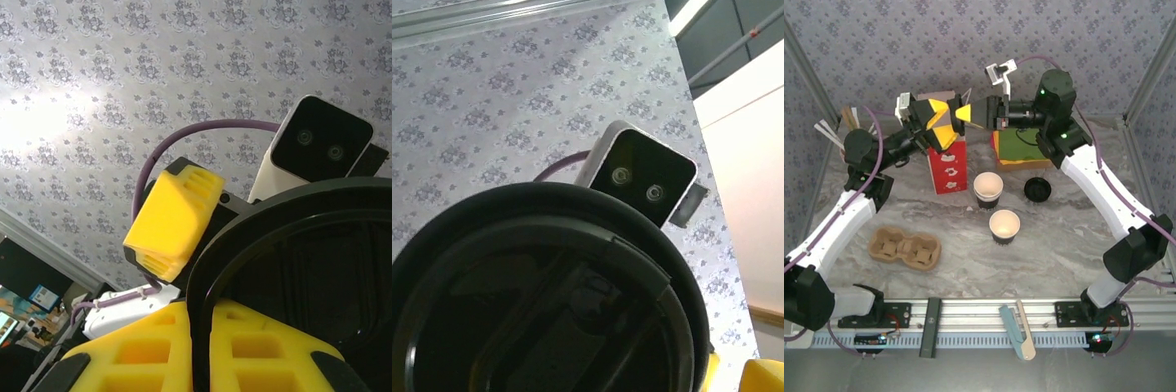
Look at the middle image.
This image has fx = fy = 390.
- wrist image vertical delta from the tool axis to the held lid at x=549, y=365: Up: 0.2 inches.
